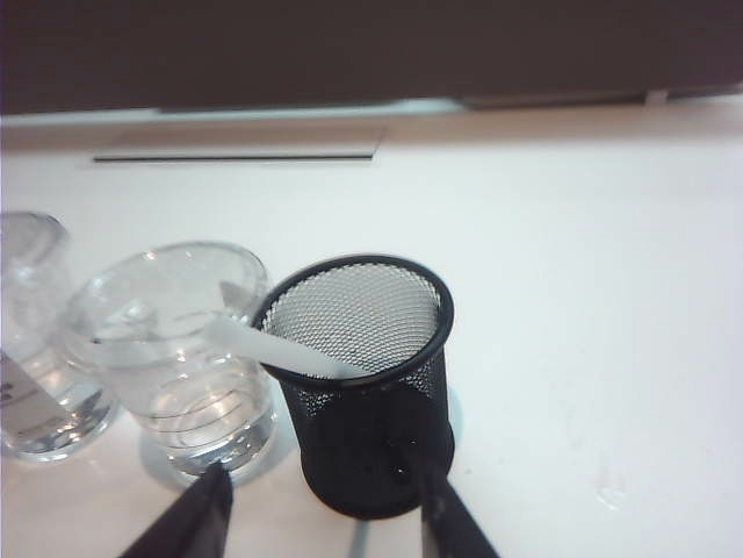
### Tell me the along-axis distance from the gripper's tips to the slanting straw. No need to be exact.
11 cm.

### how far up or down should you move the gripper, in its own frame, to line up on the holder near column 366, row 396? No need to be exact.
Down by 7 cm.

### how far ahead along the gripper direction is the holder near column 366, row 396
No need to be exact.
9 cm.

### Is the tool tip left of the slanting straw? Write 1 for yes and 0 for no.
0

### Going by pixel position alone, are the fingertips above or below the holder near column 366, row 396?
Below.

